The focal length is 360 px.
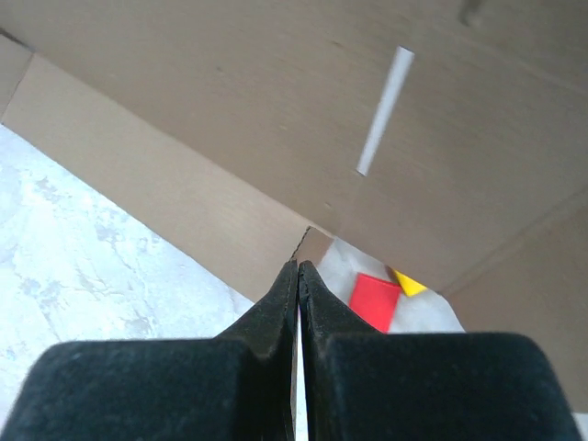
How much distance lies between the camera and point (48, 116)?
0.832ft

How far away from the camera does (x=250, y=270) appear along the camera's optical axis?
0.237 metres

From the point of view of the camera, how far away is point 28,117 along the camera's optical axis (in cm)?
25.7

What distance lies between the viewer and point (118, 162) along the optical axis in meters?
0.247

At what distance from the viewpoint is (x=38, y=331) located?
255 mm

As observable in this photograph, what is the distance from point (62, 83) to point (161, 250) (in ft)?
0.442

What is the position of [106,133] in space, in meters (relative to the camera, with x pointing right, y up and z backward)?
(-0.134, 0.063, -0.247)

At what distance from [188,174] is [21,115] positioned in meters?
0.136

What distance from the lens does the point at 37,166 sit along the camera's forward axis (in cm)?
25.7

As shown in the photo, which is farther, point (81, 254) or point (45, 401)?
point (81, 254)

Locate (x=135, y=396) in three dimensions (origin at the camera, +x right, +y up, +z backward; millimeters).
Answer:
(-14, -15, -31)

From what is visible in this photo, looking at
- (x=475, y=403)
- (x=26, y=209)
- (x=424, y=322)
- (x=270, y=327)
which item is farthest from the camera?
(x=26, y=209)

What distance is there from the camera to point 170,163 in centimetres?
24.1

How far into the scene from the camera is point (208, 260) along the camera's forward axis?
0.795ft

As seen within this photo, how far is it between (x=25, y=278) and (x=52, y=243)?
3.3 cm

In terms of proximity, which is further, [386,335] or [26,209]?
[26,209]
